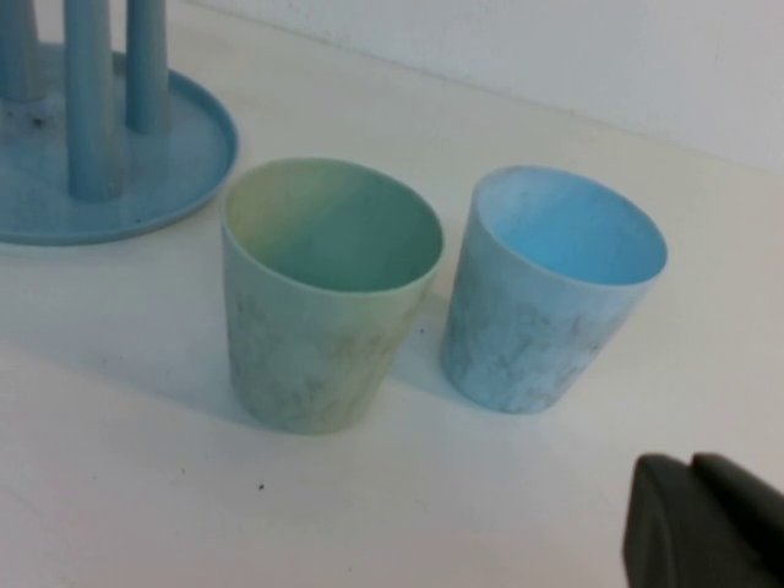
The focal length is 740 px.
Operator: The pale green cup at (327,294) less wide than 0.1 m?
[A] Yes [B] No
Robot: [A]
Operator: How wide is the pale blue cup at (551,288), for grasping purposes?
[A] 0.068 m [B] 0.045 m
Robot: [A]
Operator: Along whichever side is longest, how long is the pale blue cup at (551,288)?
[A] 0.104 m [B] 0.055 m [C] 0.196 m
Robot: [A]
